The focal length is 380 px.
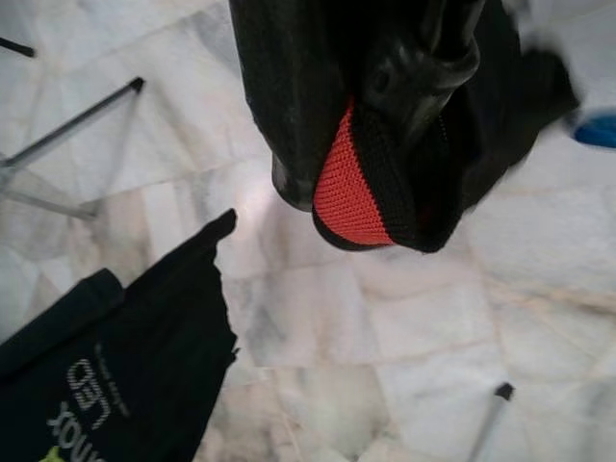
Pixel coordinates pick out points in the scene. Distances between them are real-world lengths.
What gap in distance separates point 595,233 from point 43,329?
2.785 feet

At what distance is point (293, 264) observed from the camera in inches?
36.19

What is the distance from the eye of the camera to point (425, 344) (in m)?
0.87

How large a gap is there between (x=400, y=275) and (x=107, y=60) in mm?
855

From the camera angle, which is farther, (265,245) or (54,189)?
(54,189)

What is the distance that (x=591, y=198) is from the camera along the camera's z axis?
0.69m

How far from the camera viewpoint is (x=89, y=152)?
3.343ft

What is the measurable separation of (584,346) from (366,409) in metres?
0.51

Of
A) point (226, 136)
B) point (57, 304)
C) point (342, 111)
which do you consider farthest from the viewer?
point (226, 136)

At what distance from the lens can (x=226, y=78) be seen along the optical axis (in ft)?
2.74

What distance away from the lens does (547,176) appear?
0.69 meters

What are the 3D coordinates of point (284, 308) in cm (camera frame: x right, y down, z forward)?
(-6.3, 18.1, 96.8)

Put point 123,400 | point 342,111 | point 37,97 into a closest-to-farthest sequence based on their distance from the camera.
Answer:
point 342,111, point 123,400, point 37,97

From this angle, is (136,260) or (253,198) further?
(136,260)

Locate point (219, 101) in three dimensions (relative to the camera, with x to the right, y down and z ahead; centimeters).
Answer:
(-19.8, -29.7, 85.5)

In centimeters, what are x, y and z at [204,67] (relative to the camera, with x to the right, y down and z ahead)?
(-23.0, -36.8, 84.6)

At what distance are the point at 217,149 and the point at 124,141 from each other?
0.27 metres

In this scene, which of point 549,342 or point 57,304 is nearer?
point 57,304

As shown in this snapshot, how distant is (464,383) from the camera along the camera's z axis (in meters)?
0.87

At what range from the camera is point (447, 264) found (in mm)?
802

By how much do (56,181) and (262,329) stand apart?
724 millimetres

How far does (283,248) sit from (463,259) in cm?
39.6

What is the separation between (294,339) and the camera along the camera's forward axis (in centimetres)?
98.7
